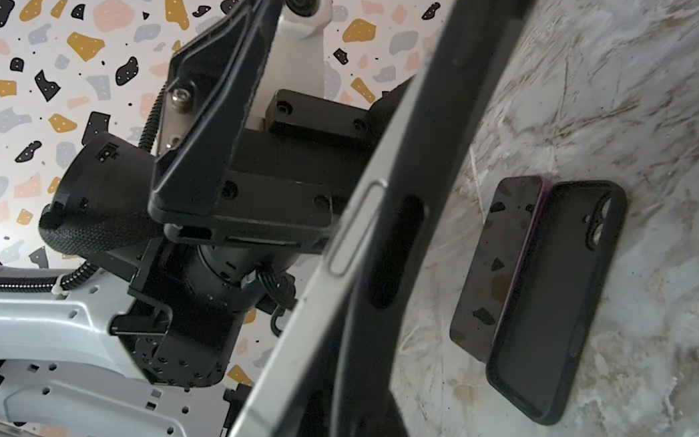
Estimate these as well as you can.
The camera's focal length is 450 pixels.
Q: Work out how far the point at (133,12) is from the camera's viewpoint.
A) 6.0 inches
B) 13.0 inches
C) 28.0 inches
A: C
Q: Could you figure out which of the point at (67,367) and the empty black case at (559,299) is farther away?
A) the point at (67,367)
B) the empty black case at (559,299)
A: A
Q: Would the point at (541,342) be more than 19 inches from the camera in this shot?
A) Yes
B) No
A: B
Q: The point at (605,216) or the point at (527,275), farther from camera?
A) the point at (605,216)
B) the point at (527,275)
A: B
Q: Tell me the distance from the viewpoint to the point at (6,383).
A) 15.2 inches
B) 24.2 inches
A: A
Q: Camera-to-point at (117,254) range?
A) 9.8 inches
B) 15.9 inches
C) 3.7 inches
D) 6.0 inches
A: A
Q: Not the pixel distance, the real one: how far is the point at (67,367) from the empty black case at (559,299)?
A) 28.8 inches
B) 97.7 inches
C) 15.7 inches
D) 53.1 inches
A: C
